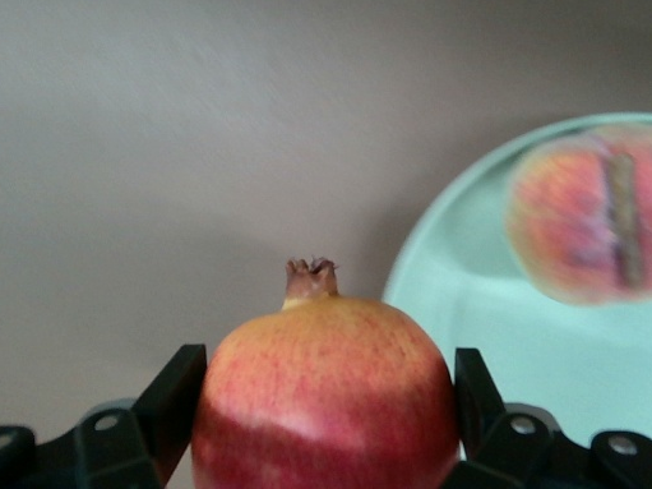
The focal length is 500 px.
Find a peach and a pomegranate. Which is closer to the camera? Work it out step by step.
Peach: at (611, 204), depth: about 17.8 cm
Pomegranate: at (328, 392), depth: about 11.2 cm
Depths: 11.2 < 17.8
Answer: pomegranate
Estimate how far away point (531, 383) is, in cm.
25.1
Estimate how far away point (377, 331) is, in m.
0.13
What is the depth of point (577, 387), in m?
0.25
